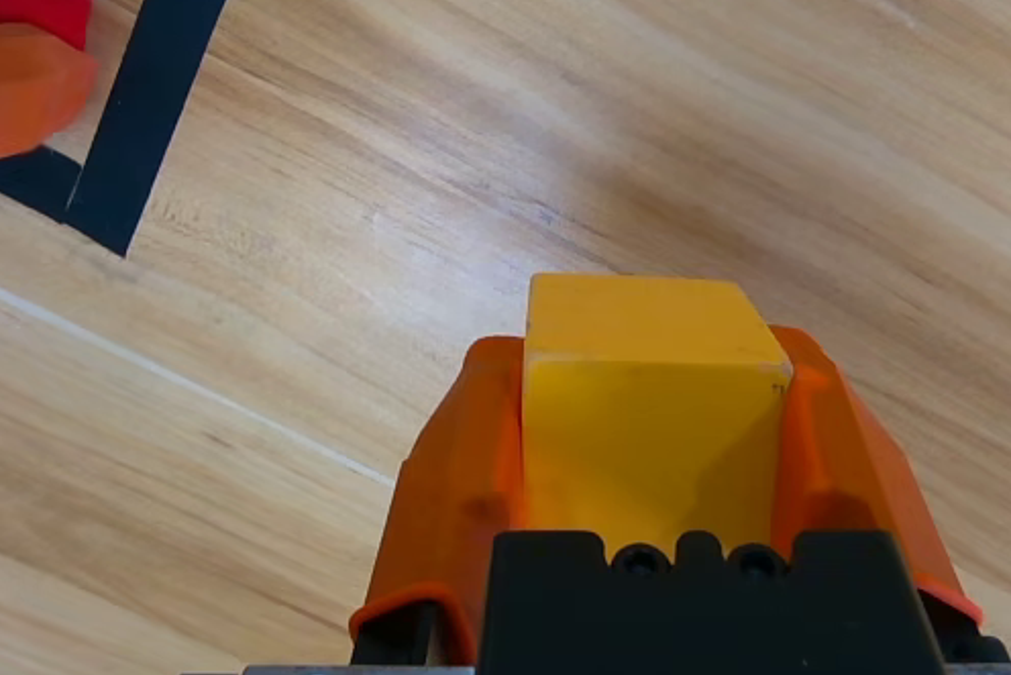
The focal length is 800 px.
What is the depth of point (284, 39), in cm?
21.9
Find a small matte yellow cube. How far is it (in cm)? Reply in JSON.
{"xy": [655, 386], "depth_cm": 12.1}
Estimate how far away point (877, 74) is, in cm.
21.9
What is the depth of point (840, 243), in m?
0.233
